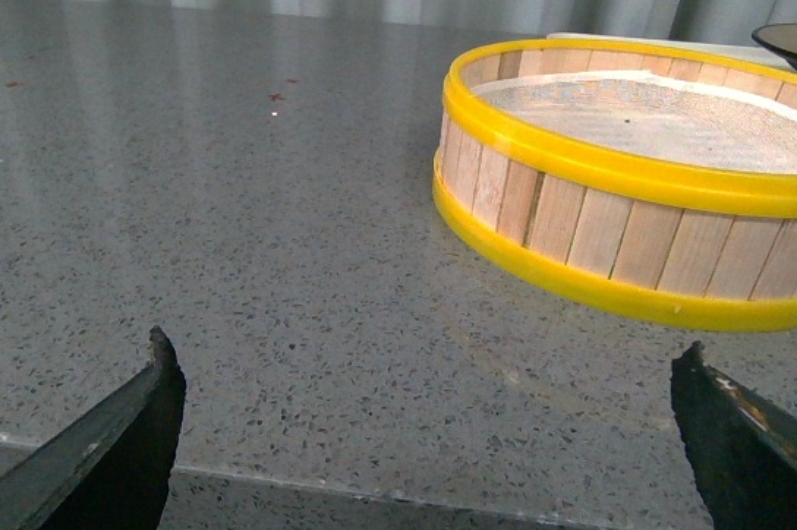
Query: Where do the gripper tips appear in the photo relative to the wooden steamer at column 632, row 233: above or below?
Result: In the photo, the gripper tips are below the wooden steamer at column 632, row 233.
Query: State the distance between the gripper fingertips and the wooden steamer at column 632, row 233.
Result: Close to 154 millimeters.
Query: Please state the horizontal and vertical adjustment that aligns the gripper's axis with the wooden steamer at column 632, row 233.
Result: Shift 91 millimeters right and 35 millimeters down.
